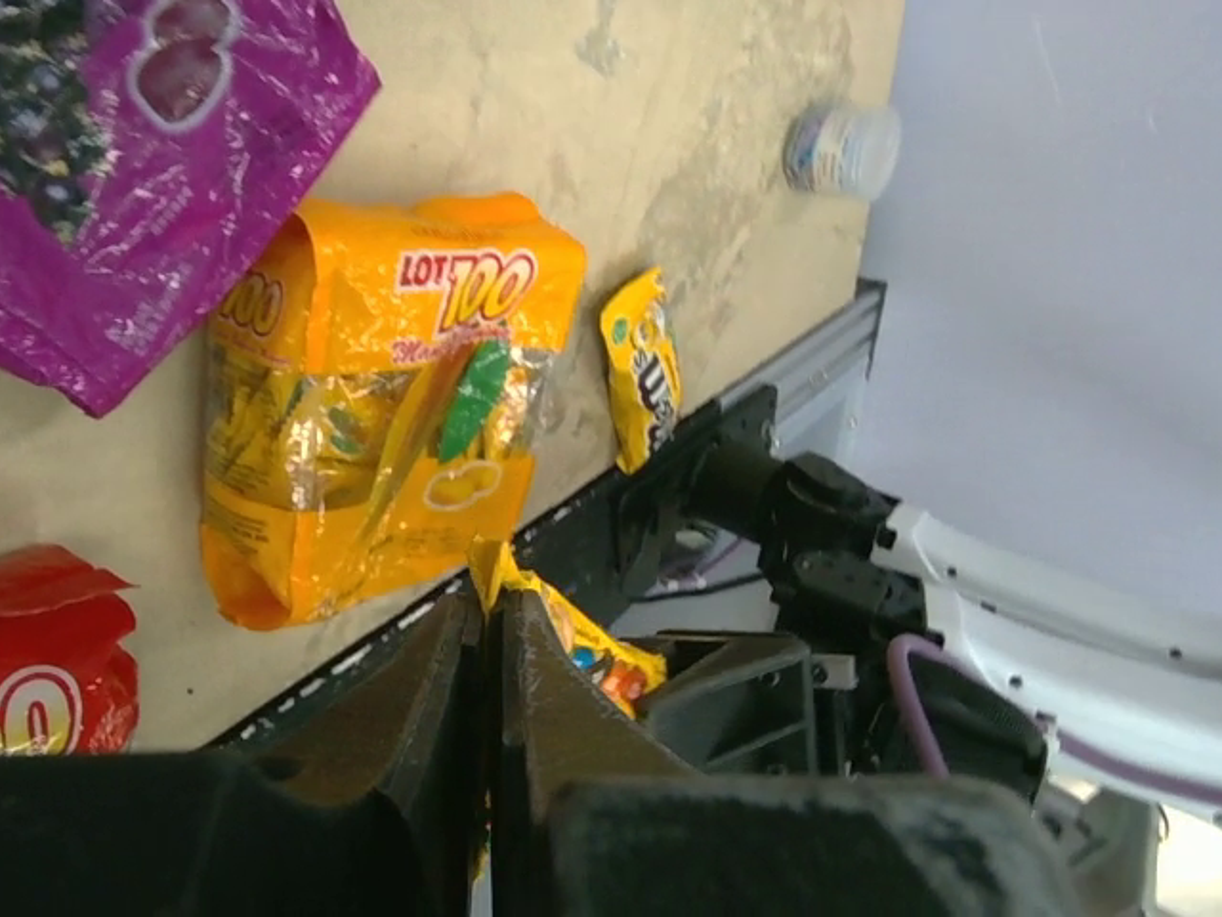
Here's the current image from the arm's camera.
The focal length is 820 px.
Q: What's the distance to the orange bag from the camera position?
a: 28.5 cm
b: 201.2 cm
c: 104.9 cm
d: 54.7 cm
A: a
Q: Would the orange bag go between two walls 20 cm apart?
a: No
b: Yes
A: b
